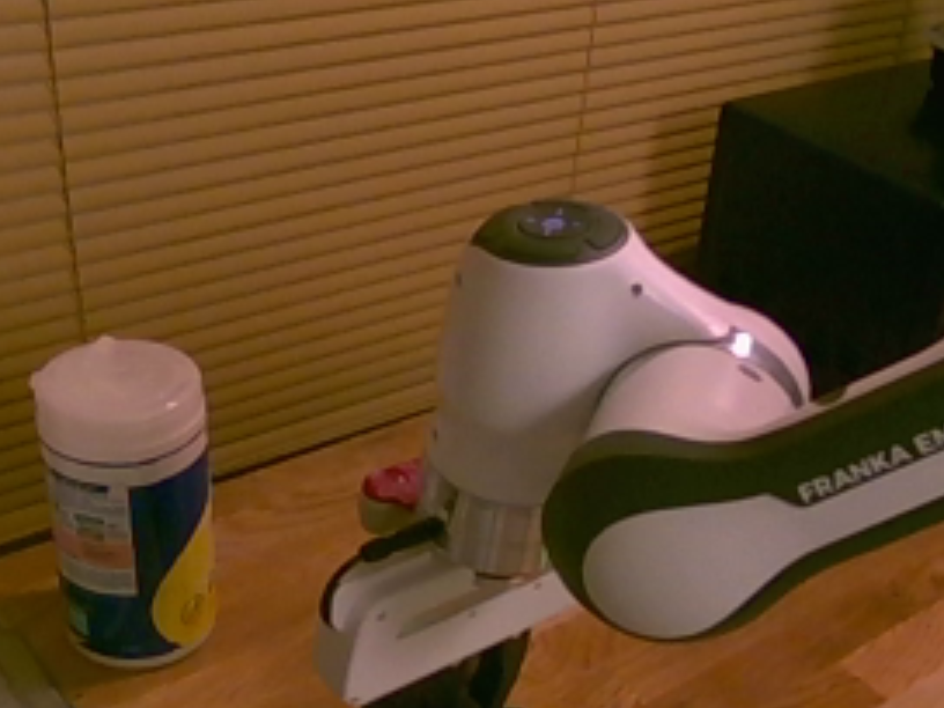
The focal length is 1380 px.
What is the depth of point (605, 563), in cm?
56.0
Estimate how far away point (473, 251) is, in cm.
62.8
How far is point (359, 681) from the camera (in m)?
0.70
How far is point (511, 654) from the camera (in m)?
0.80
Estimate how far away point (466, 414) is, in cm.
65.0
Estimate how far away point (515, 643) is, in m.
0.79
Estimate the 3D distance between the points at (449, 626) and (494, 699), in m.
0.10
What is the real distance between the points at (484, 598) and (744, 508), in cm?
22.6
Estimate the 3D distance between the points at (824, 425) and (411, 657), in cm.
28.6
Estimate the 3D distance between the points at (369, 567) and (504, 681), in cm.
16.3
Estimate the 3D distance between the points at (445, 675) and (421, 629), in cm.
7.4
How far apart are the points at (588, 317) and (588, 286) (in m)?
0.01
